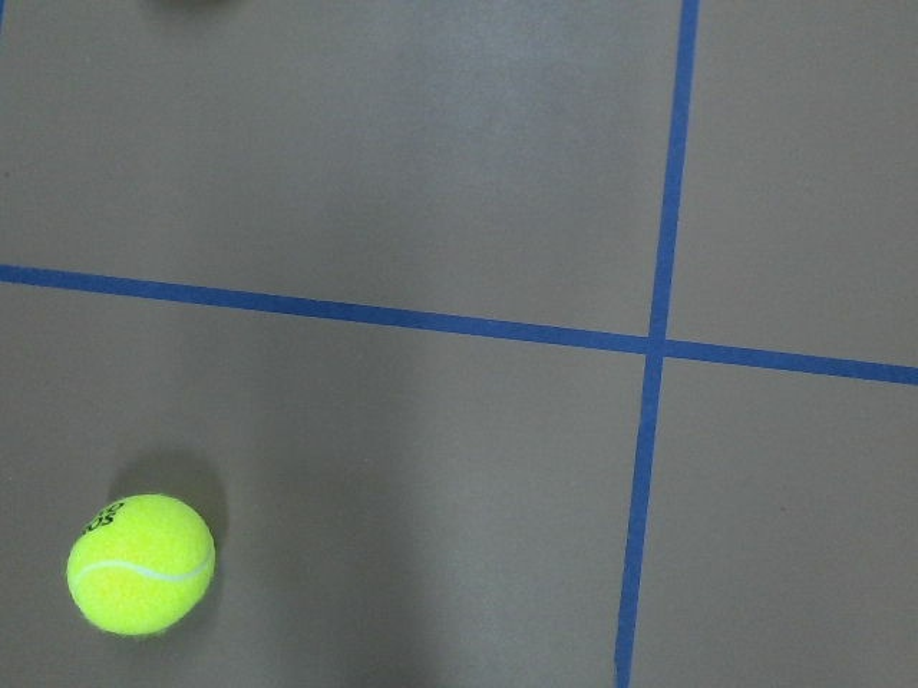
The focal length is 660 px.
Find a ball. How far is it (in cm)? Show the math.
Position in the image: (141, 559)
Edge pixels: (94, 519), (187, 611)
Size in pixels = √((187 - 94)² + (611 - 519)²) = 131 px
Actual size ≈ 6.4 cm
Depth = focal length · actual size / size in pixels = 660 · 6.4 / 131 = 32.2 cm
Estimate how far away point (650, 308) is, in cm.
38.1
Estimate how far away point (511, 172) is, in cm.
38.1
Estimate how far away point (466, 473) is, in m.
0.38
